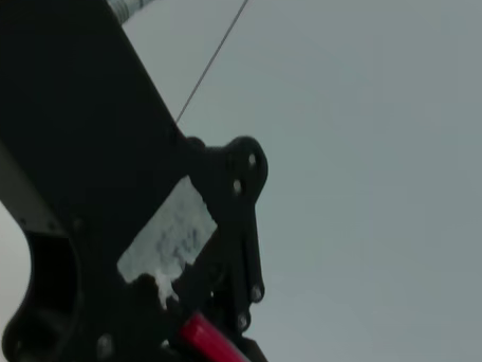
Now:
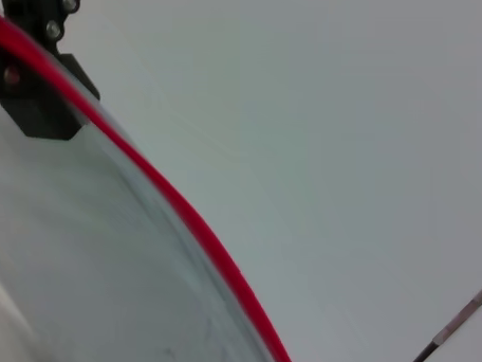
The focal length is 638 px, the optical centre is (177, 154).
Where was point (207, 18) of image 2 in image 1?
[319, 169]
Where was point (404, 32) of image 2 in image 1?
out of view
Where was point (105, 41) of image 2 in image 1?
hidden
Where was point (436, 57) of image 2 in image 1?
out of view
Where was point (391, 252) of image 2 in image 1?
out of view
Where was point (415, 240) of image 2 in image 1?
out of view
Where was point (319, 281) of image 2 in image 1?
out of view
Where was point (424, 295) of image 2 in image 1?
out of view
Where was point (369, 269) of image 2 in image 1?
out of view
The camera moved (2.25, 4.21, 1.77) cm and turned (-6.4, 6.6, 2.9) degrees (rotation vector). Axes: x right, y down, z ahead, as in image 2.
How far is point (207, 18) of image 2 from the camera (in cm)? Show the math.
Match in image 1: (319, 169)
Lens distortion: small
Corrected for the turn = (319, 169) rotated by (6.4, -6.6, -2.9) degrees = (243, 93)
Shift in y = 93 - 18 = 75 px
Pixels from centre = 93 - 154 = -61 px
Depth = (focal length · move down - pixels from centre · move ahead) / shift = (638 · 4.21 - (-61) · 1.77) / 75 = (2685.98 - (-107.97)) / 75 = 2793.95 / 75 = 37.3 cm
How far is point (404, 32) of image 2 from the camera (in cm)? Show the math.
Match in image 1: out of view, so can't triangulate
Estimated depth ≈ 31.7 cm
